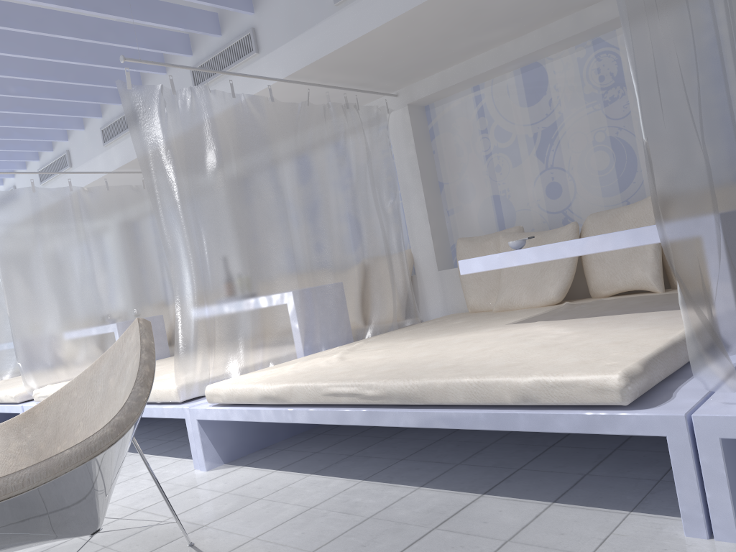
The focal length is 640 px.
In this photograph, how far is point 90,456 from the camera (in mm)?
1484

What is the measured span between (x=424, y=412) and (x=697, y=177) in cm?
105

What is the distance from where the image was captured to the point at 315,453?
291 centimetres

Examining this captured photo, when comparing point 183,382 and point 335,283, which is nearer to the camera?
point 183,382

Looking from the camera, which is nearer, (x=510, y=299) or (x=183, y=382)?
(x=183, y=382)

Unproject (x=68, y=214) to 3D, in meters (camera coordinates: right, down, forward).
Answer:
(-2.31, -0.47, 4.92)

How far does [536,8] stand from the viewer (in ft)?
11.2

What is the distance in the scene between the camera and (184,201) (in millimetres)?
3082

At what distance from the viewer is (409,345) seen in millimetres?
2992

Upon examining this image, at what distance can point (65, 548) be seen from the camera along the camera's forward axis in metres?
2.26

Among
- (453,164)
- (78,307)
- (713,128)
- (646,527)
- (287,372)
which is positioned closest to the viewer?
(646,527)

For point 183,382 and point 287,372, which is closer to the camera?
point 287,372

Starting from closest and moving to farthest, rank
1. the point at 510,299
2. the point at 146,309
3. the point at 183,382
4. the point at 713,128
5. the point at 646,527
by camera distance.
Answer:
the point at 646,527 < the point at 713,128 < the point at 183,382 < the point at 510,299 < the point at 146,309

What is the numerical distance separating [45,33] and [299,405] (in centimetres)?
270

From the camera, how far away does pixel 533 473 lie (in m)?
2.15

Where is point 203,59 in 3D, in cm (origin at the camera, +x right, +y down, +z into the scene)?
(-109, -144, 424)

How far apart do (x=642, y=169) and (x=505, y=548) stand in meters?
2.67

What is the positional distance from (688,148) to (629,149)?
2054 millimetres

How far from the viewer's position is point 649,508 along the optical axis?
1.72 m

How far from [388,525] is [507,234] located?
2.36 m

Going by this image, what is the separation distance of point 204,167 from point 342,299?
1.13 m

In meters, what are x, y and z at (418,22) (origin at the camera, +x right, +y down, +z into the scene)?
(0.26, -1.31, 3.30)

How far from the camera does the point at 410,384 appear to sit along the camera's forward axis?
6.81ft
